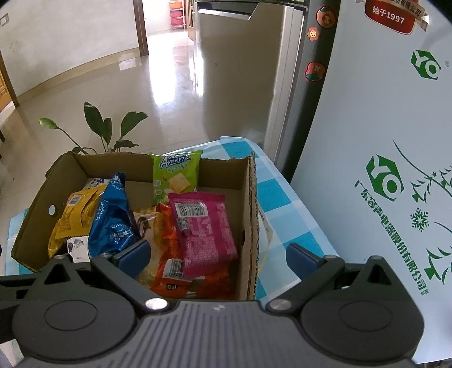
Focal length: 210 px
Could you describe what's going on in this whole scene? A black gripper is reaching towards a brown container holding colourful packets, including blue, pink, green and yellow ones. It rests on a pale blue and white surface, with a leafy plant poking up behind it. To the right is a white panel decorated with green eye-like designs, and a shiny floor can be seen in the background.
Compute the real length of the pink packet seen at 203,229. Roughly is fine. Roughly 3 in.
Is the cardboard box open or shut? Open
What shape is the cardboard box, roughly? Rectangular with rounded corners
